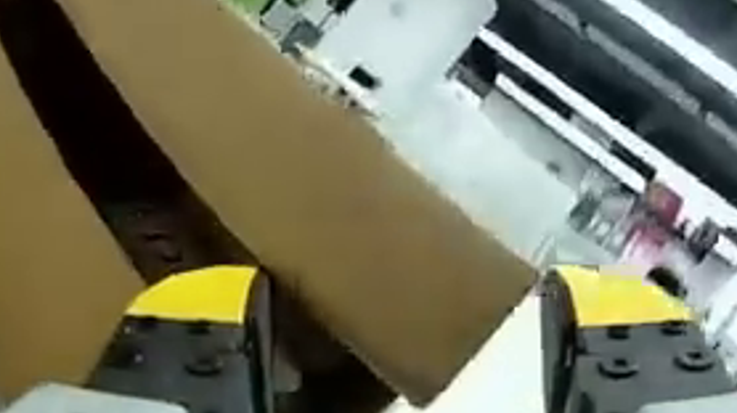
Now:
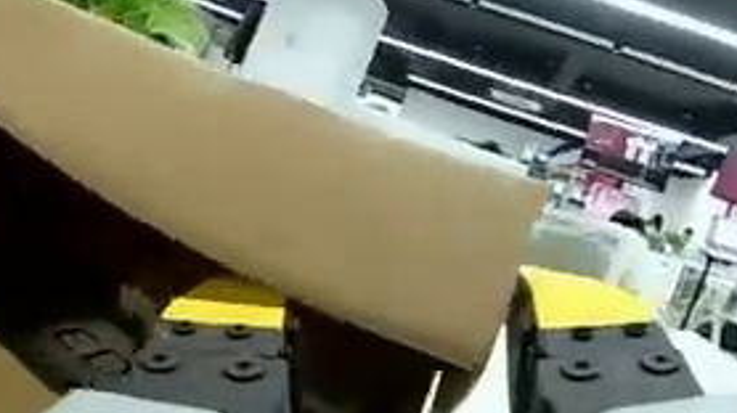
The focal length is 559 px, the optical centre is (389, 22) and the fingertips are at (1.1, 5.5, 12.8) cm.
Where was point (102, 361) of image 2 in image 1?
[158, 245]
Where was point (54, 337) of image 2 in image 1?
[122, 209]
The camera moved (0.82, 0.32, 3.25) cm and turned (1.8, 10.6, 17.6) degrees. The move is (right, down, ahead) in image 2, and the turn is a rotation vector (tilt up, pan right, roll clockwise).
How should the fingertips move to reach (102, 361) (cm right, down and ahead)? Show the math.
In image 1: (158, 245)
Lens distortion: too large to triangulate
Estimated depth ≈ 14.2 cm
Right of the camera ≈ -9.6 cm
Down from the camera ≈ 11.3 cm
From the fingertips = (right, down, depth) − fingertips = (-9.6, 11.3, 14.2) − (1.1, 5.5, 12.8) = (-10.7, 5.8, 1.4) cm
If I closed now, would that point be between the fingertips? no
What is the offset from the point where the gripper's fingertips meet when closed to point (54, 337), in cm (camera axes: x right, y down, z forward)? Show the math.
In image 1: (122, 209)
Lens distortion: too large to triangulate
Estimated depth ≈ 13.8 cm
Right of the camera ≈ -11.1 cm
Down from the camera ≈ 10.5 cm
From the fingertips = (right, down, depth) − fingertips = (-11.1, 10.5, 13.8) − (1.1, 5.5, 12.8) = (-12.2, 5.0, 1.0) cm
If I closed now, would that point be between the fingertips? no
